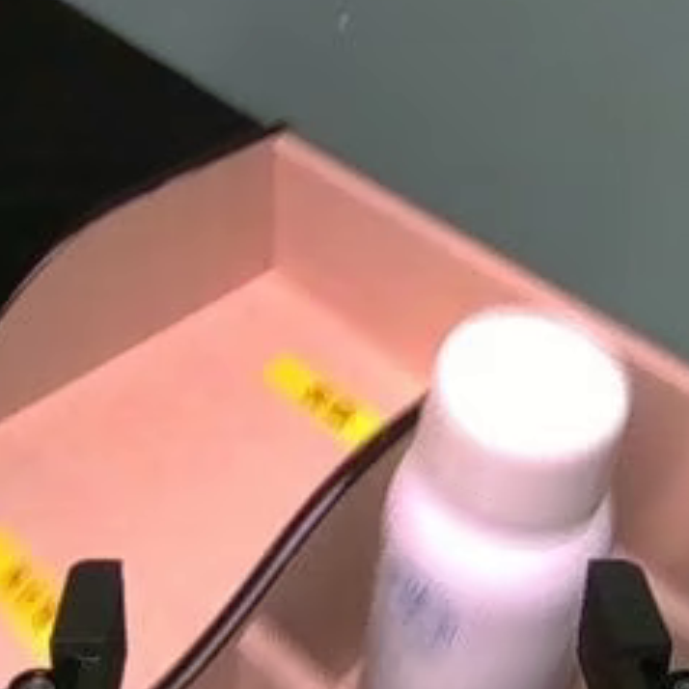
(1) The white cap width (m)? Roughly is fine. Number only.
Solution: 0.03
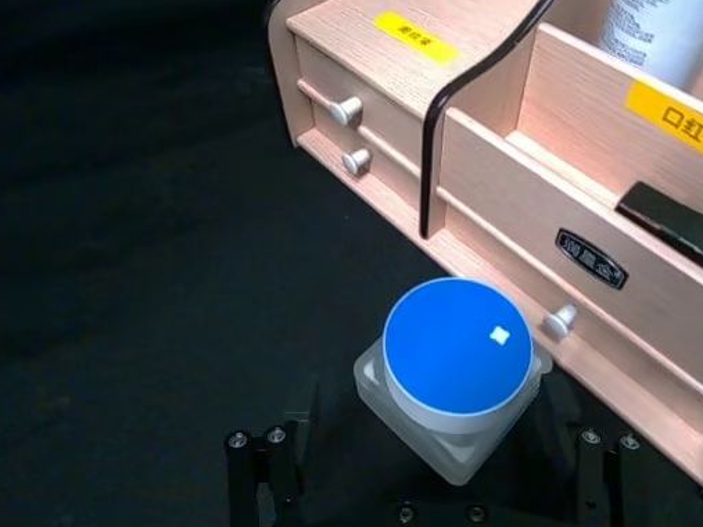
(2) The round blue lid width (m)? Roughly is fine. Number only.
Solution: 0.05
